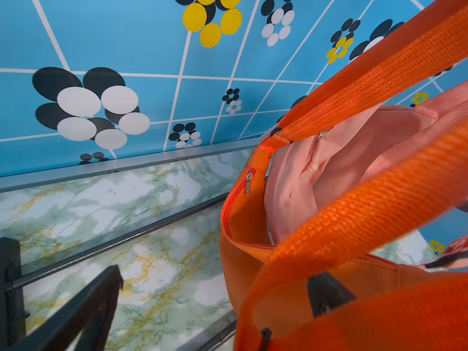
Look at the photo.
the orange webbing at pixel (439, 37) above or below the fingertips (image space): above
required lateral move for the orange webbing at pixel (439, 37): right
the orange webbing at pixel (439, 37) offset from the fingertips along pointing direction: 6 cm
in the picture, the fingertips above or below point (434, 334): above
